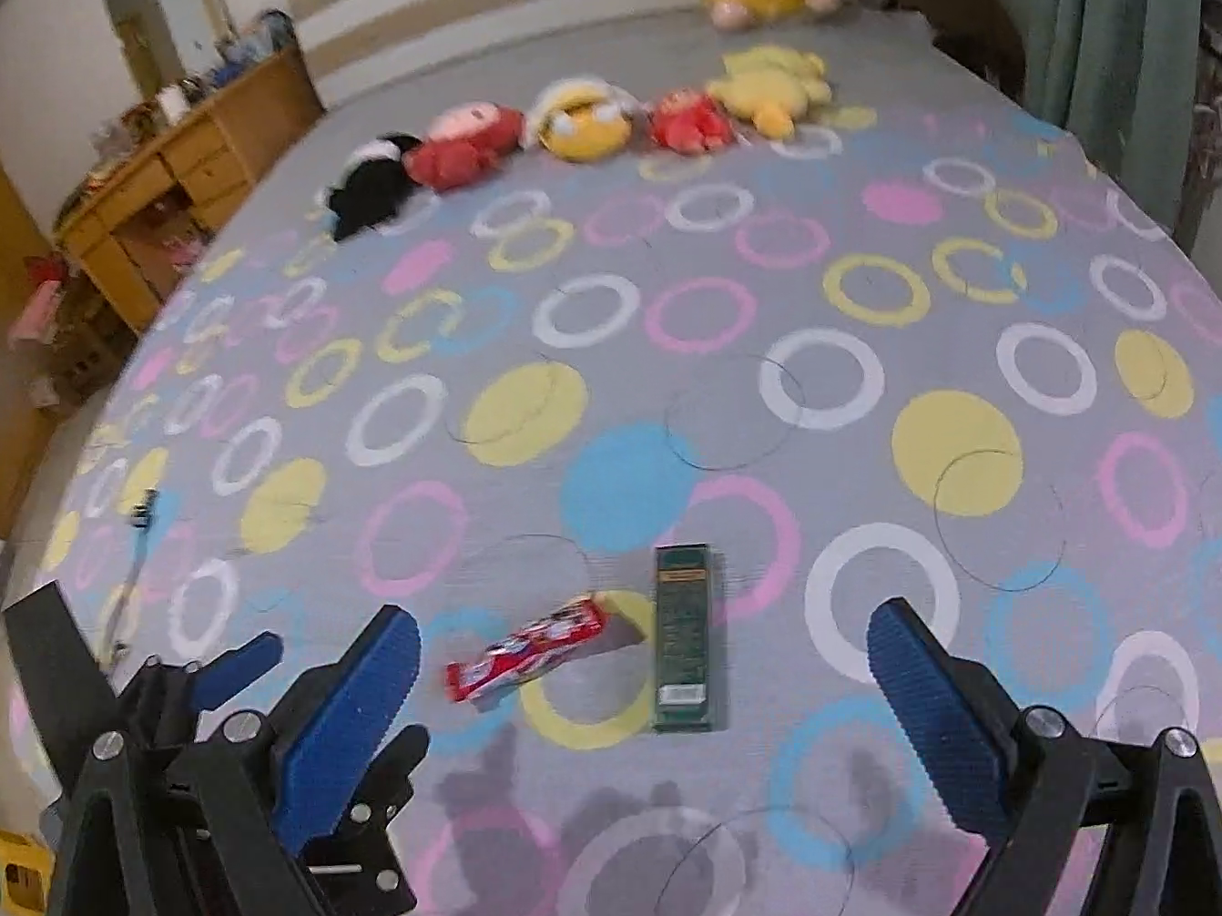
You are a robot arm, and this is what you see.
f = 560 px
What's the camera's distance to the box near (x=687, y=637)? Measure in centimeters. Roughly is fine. About 32 centimeters from the camera.
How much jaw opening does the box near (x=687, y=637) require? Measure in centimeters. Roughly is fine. 3 centimeters, roughly.
